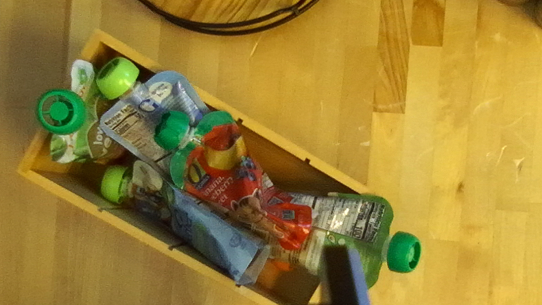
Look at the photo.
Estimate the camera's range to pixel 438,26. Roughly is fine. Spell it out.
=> six hundred forty-seven millimetres
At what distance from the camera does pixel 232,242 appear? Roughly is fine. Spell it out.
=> five hundred fifty-nine millimetres
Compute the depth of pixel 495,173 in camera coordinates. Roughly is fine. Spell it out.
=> six hundred thirty-three millimetres
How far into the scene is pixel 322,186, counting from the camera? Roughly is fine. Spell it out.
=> six hundred five millimetres
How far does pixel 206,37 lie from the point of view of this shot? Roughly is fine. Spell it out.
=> six hundred sixty-four millimetres
